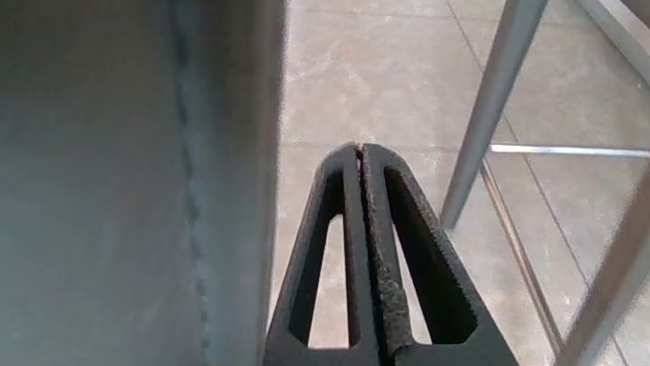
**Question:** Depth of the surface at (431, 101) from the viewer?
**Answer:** Around 1.44 m.

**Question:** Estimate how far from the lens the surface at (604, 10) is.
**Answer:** Estimated at 1.77 m.

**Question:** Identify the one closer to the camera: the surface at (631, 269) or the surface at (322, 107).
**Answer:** That would be the surface at (631, 269).

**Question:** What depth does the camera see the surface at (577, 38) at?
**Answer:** 1.74 m, roughly.

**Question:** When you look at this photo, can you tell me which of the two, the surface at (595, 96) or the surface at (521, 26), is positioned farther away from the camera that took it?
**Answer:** The surface at (595, 96) is further away.

